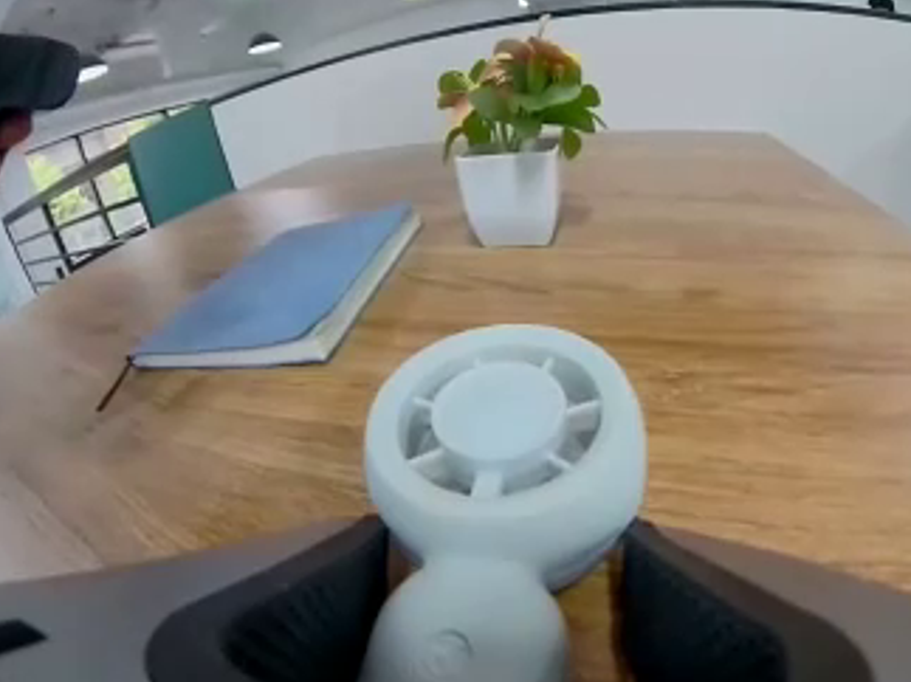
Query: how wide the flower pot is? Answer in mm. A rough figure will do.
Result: 66
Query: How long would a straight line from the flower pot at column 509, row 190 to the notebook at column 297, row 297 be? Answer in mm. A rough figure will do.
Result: 151
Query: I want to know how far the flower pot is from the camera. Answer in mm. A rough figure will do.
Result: 275
